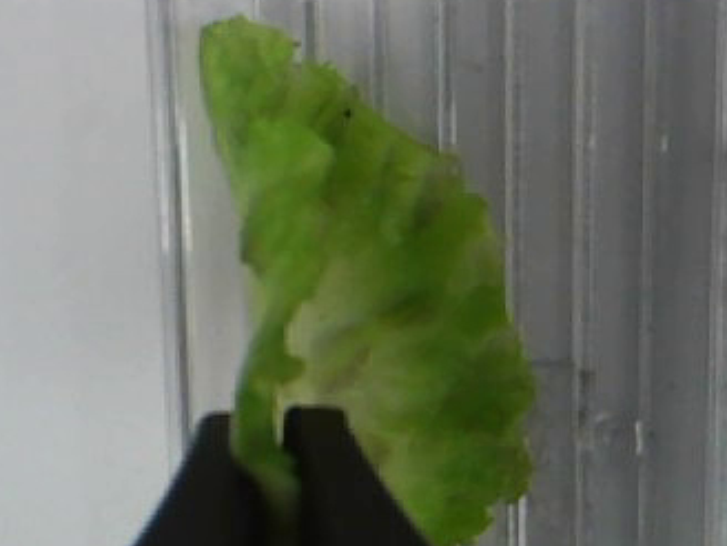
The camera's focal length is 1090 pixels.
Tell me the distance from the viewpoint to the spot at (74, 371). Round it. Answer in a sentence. The depth of the spot at (74, 371) is 19 cm.
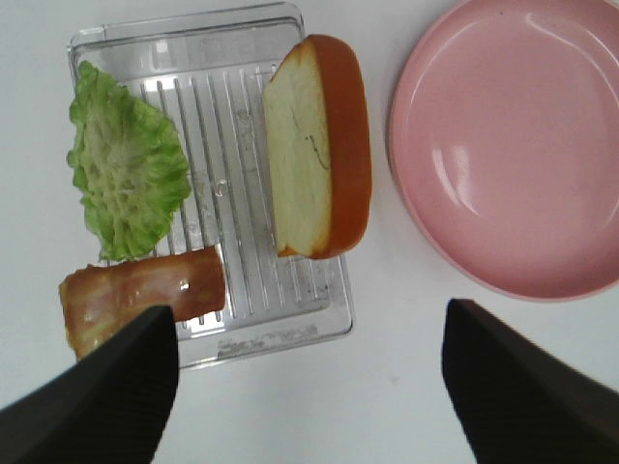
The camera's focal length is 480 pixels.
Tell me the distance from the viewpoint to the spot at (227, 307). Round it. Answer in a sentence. The depth of the spot at (227, 307) is 32 cm.
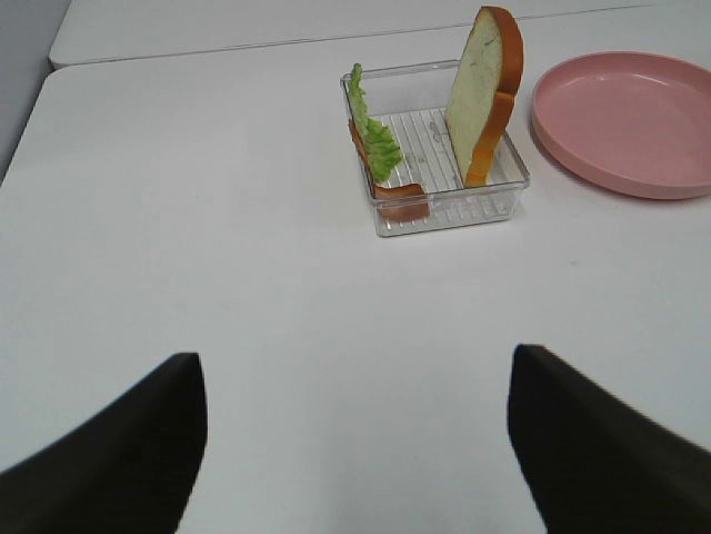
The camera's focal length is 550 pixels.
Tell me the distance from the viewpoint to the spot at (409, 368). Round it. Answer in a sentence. The depth of the spot at (409, 368) is 39 cm.
